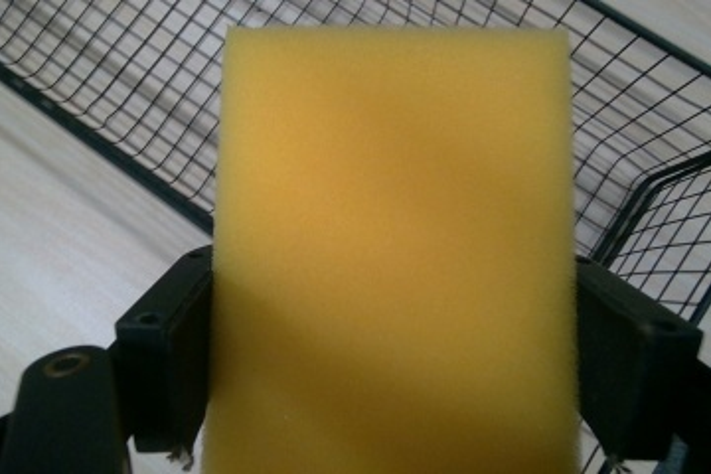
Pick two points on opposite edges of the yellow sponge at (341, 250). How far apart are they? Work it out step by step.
Physical span ≈ 6.4 cm
Opposite edges: (216, 250), (571, 250)
Span in the image = 571 - 216 = 355 px
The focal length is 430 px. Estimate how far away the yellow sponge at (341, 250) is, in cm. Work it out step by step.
Distance = focal length · physical span / span in the image = 430 · 6.4 / 355 = 7.8 cm
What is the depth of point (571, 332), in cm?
7.8
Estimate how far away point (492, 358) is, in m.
0.075
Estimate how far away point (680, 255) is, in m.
0.210
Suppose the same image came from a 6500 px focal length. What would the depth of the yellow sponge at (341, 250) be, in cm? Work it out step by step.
Distance = focal length · physical span / span in the image = 6500 · 6.4 / 355 = 117.2 cm
